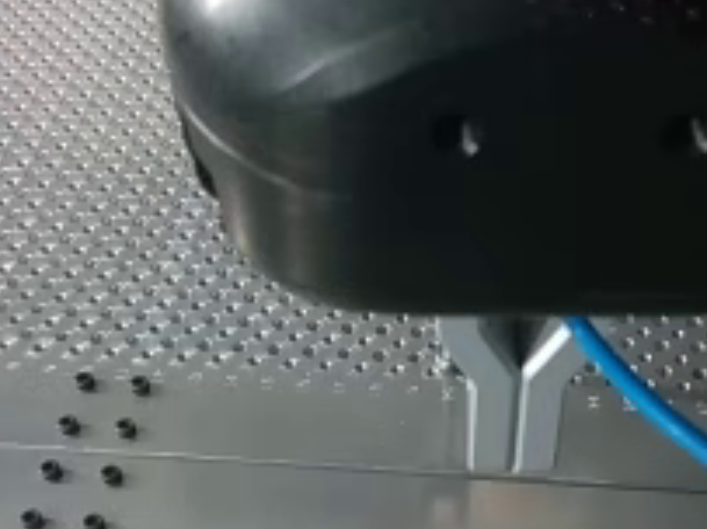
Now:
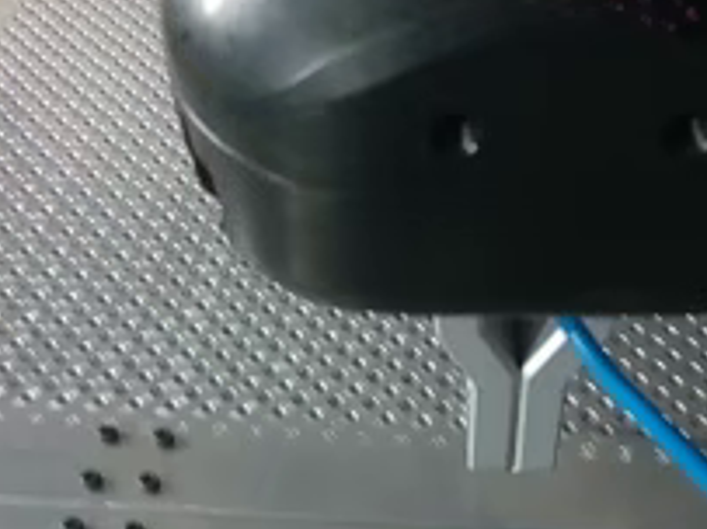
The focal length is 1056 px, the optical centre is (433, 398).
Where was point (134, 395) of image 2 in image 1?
[110, 344]
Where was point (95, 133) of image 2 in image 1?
[72, 88]
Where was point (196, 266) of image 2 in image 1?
[172, 219]
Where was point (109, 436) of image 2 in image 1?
[86, 384]
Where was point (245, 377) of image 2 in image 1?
[221, 328]
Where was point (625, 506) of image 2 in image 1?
[591, 451]
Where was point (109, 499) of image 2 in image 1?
[86, 444]
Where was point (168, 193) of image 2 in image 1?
[145, 147]
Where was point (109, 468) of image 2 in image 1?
[86, 414]
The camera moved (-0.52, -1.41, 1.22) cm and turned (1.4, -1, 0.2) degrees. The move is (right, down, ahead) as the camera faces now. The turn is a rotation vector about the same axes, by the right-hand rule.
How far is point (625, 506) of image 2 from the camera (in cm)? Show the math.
Match in image 1: (591, 451)
Lens distortion: small
Without the rotation = (591, 451) rotated by (-1.4, 1, -0.2) degrees = (610, 477)
Disparity in y = 477 − 506 = -29 px
Pixels from centre = 477 − 398 = 79 px
Depth = (focal length × move down − pixels from centre × move ahead) ÷ disparity = (1056 × (-1.41) − 79 × 1.22) ÷ (-29) = (-1488.96 − 96.38) ÷ (-29) = -1585.34 ÷ (-29) = 54.7 cm
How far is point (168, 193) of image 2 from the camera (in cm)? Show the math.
Match in image 1: (145, 147)
Lens distortion: small
Without the rotation = (145, 147) rotated by (-1.4, 1, -0.2) degrees = (165, 176)
Disparity in y = 176 − 193 = -17 px
Pixels from centre = 176 − 398 = -222 px
Depth = (focal length × move down − pixels from centre × move ahead) ÷ disparity = (1056 × (-1.41) − (-222) × 1.22) ÷ (-17) = (-1488.96 − (-270.84)) ÷ (-17) = -1218.12 ÷ (-17) = 71.7 cm
